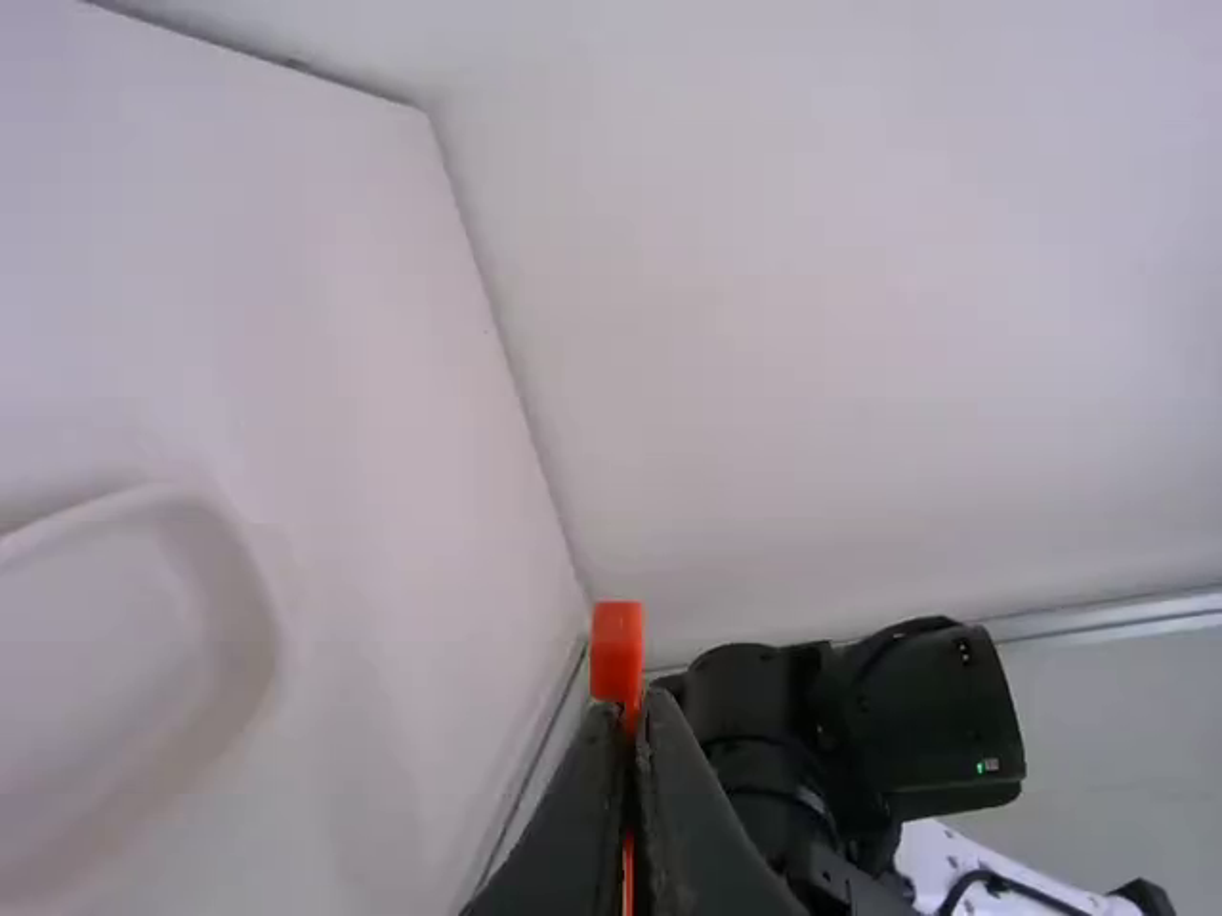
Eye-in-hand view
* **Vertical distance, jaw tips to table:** 32.4 cm
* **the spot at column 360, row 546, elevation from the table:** 0.0 cm
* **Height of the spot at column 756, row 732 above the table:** 30.9 cm
